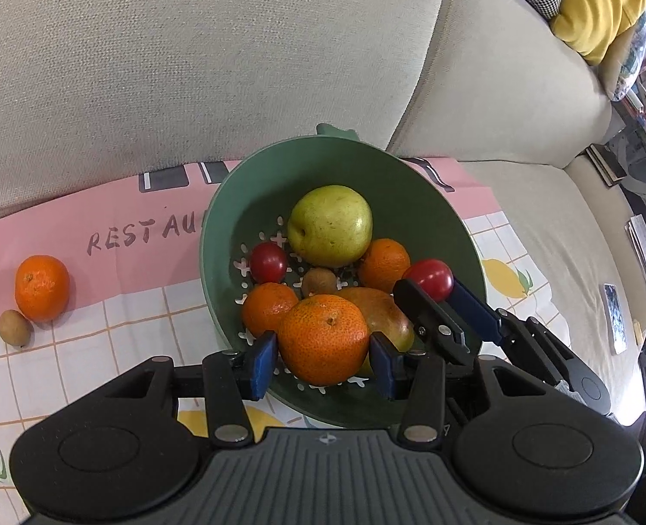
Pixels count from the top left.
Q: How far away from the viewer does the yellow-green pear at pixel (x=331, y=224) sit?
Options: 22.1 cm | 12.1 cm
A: 22.1 cm
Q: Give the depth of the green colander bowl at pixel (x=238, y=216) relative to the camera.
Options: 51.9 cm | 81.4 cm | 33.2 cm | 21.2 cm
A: 21.2 cm
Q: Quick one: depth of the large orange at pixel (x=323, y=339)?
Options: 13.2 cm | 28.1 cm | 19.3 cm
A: 13.2 cm
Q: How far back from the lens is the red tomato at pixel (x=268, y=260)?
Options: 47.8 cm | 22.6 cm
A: 22.6 cm
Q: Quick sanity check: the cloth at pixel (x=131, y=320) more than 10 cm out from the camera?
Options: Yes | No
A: Yes
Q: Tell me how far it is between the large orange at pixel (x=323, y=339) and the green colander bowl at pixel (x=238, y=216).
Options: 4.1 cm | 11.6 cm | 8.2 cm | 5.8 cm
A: 11.6 cm
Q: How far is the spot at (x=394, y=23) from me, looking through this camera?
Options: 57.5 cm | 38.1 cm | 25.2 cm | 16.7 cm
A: 25.2 cm
